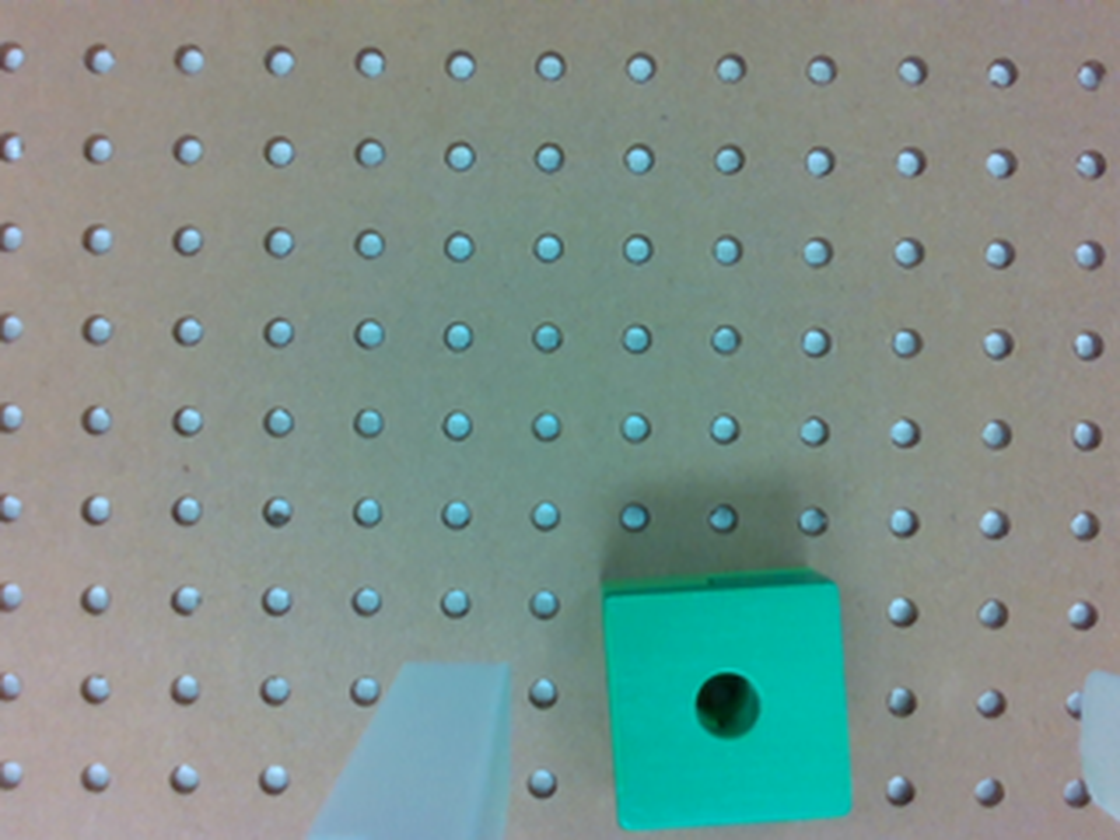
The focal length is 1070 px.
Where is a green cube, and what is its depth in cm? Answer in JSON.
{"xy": [726, 663], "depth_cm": 35.1}
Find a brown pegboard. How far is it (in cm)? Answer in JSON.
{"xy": [775, 113], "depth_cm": 38.7}
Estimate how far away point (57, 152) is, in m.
0.386
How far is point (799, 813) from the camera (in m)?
0.351
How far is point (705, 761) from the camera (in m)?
0.350
